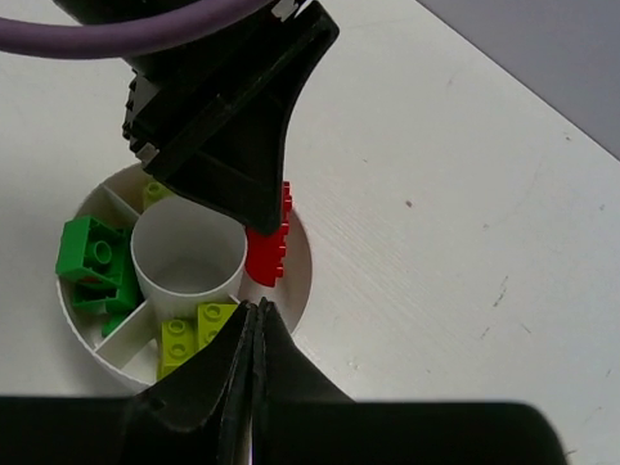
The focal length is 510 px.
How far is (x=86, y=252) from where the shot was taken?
27.0 centimetres

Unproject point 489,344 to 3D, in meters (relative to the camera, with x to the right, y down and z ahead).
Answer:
(0.145, 0.091, 0.412)

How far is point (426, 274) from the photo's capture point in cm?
42.9

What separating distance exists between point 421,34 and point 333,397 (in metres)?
0.549

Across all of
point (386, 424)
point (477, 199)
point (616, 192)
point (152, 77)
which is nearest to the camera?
point (386, 424)

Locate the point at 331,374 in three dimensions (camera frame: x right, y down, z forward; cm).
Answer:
(1.5, 10.6, 37.3)

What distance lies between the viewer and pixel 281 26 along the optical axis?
19.6 cm

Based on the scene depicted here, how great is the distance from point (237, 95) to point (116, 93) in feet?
0.966

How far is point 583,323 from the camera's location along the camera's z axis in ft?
1.442

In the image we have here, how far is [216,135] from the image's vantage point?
0.717 ft

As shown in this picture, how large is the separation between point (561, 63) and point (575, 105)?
47 mm

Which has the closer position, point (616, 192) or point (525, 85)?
point (616, 192)

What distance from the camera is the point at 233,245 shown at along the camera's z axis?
0.296 metres

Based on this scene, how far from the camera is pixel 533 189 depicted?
0.495 meters

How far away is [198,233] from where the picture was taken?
0.311 m

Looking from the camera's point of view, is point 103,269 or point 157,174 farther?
point 103,269

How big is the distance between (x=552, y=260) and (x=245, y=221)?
324 mm

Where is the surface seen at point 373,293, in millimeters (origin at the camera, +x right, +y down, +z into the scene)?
(51, 50, 411)

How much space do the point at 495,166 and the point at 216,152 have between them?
352 mm

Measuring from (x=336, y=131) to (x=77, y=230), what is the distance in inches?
10.78

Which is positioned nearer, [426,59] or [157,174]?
[157,174]

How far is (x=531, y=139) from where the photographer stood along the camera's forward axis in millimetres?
524

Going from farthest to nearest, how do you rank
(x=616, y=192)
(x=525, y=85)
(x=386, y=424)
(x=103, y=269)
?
1. (x=525, y=85)
2. (x=616, y=192)
3. (x=103, y=269)
4. (x=386, y=424)
